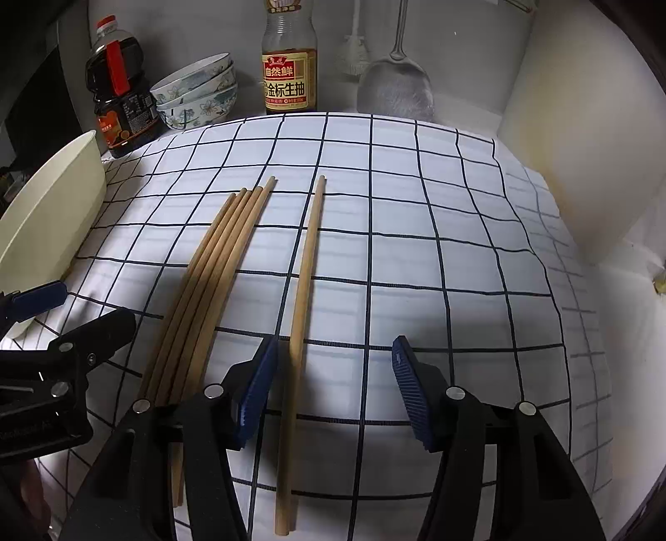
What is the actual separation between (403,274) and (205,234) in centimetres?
13.8

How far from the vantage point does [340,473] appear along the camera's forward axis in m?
0.094

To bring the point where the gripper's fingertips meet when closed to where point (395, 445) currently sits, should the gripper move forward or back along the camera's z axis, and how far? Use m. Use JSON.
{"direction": "back", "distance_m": 0.028}

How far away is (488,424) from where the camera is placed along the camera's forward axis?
0.061 m

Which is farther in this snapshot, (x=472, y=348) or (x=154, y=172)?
(x=154, y=172)

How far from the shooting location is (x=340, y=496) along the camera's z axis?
87 mm

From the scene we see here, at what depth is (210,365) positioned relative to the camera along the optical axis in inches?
4.70

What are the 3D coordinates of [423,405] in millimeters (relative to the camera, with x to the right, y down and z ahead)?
(29, 39, 73)

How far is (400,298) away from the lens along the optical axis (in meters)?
0.144

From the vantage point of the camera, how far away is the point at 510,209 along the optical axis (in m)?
0.196

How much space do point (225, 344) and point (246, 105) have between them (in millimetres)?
358

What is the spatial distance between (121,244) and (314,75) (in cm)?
27.2

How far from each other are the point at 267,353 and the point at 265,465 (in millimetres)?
56

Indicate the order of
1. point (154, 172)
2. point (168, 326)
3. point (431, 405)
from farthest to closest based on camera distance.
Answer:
point (154, 172), point (168, 326), point (431, 405)

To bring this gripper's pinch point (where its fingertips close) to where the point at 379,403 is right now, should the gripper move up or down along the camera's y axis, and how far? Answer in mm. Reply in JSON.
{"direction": "down", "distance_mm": 22}

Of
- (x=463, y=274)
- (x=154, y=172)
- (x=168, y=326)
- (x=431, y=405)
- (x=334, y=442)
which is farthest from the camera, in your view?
(x=154, y=172)

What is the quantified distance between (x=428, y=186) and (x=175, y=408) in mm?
231

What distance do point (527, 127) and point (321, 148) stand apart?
0.297 meters

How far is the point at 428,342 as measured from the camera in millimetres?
130

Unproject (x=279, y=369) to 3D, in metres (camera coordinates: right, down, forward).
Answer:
(-0.028, 0.043, 0.121)

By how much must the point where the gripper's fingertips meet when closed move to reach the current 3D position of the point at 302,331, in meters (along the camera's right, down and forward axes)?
(-0.018, -0.012, 0.002)

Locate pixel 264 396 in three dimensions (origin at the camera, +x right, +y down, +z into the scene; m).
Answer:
(-0.027, 0.044, 0.090)

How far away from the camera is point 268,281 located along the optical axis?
0.148 m

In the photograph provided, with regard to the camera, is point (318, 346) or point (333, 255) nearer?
point (318, 346)

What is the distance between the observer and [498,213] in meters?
0.189

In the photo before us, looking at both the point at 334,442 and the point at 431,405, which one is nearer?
the point at 431,405

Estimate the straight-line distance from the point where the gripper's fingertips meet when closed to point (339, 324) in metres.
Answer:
0.016
